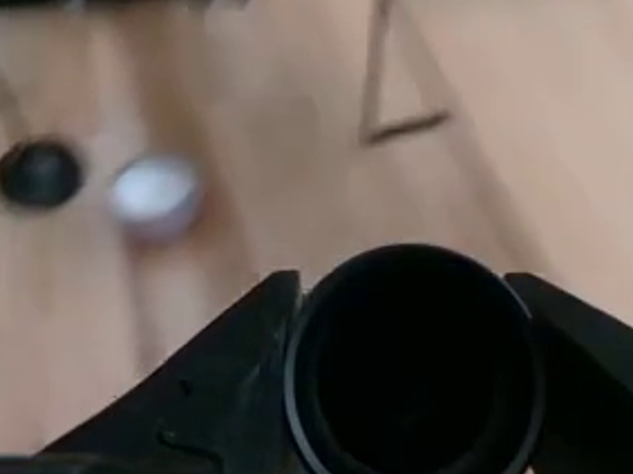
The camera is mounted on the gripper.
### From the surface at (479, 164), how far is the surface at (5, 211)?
Roughly 35.9cm

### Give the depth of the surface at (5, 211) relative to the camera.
Roughly 54.8cm

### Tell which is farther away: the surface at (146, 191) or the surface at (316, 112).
The surface at (316, 112)

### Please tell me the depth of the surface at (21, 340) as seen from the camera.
Roughly 49.0cm

